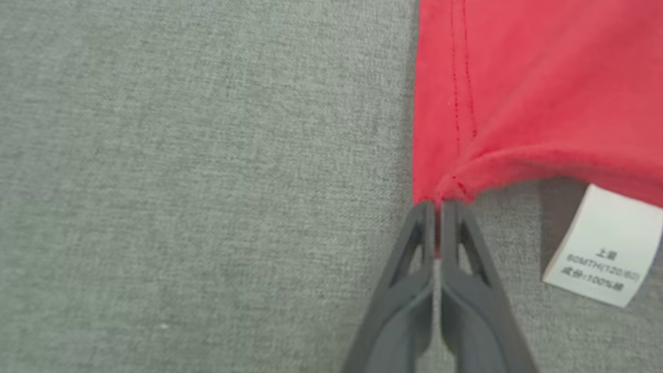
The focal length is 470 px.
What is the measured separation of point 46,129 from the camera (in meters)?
0.138

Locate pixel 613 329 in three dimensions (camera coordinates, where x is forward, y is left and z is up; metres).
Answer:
(0.116, -0.075, -0.039)

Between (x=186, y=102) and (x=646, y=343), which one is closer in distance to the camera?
(x=646, y=343)

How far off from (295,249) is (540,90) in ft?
0.285

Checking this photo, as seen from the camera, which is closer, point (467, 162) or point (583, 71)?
point (467, 162)

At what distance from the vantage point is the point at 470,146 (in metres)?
0.124

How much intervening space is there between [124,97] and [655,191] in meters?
0.149

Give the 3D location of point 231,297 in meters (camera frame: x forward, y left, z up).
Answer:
(0.119, 0.023, -0.026)

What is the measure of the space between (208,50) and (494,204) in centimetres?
9.9

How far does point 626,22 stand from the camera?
0.157 m

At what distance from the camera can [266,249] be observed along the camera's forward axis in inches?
4.89

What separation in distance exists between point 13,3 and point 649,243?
19.9 cm

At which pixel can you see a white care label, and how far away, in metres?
[608, 244], 0.111 metres

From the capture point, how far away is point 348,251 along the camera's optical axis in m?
0.124

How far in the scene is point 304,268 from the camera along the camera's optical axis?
0.401ft

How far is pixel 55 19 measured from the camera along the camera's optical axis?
6.21 inches

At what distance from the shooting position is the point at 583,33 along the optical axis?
151 mm
